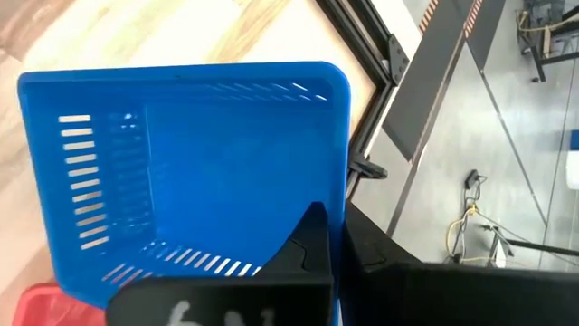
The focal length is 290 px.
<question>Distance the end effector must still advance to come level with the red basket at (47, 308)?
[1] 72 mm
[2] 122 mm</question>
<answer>[1] 72 mm</answer>
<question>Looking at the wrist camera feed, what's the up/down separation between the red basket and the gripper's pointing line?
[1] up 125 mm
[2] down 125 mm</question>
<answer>[2] down 125 mm</answer>
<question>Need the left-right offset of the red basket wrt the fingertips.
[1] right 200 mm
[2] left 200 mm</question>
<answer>[2] left 200 mm</answer>
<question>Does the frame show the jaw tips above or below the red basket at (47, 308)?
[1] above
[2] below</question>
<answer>[1] above</answer>
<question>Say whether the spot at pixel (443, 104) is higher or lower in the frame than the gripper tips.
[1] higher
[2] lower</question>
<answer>[1] higher</answer>
